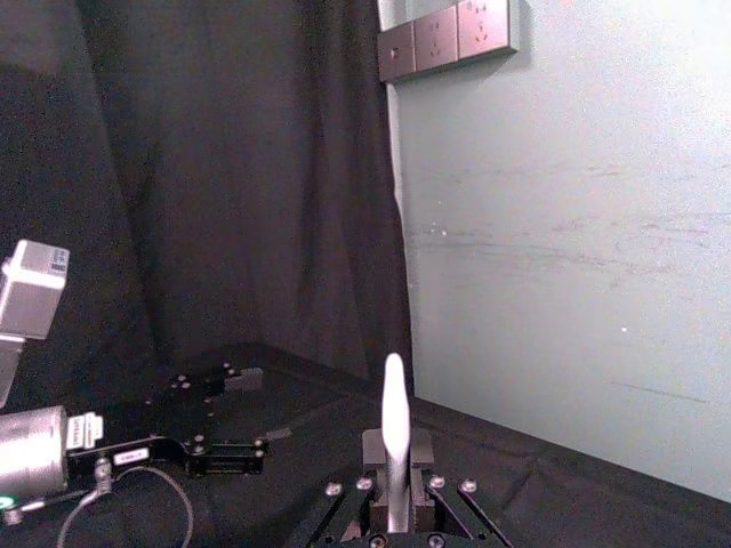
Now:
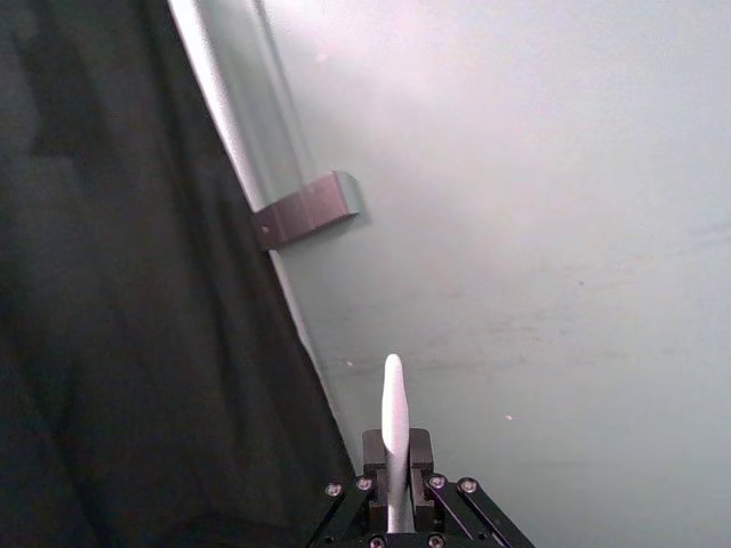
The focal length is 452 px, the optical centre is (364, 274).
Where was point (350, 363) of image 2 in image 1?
[444, 233]
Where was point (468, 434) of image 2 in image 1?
[562, 337]
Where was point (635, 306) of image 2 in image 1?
out of view
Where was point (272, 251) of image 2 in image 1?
[389, 85]
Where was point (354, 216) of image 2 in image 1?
[511, 54]
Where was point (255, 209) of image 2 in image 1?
[384, 27]
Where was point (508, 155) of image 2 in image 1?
out of view
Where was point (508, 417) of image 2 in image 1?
[623, 329]
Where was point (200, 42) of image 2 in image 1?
out of view
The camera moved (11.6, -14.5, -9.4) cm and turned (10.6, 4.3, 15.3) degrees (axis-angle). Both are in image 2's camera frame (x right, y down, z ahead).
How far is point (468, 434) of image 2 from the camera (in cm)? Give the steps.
Match in image 1: (562, 337)
Lens distortion: small
Corrected for the turn = (562, 337) rotated by (-10.6, -4.3, -15.3) degrees = (549, 370)
Parallax in x = 549 - 468 = 81 px
Pixels from centre = 549 - 364 = 185 px
Depth = (focal length * move right - pixels from centre * move ahead) / parallax = (452 * 11.6 - 185 * (-9.4)) / 81 = (5243.2 - (-1739)) / 81 = 6982.2 / 81 = 86.2 cm
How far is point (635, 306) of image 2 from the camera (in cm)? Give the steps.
Match in image 1: out of view, so can't triangulate
Depth: about 64.8 cm
